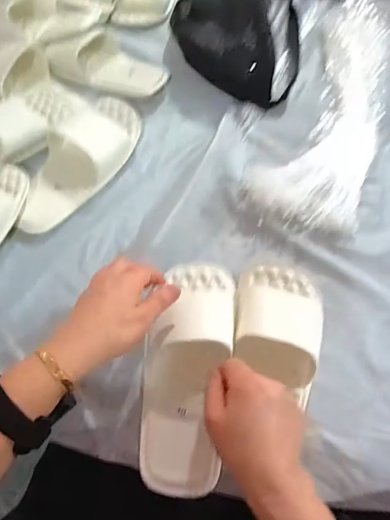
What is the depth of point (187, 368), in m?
0.421
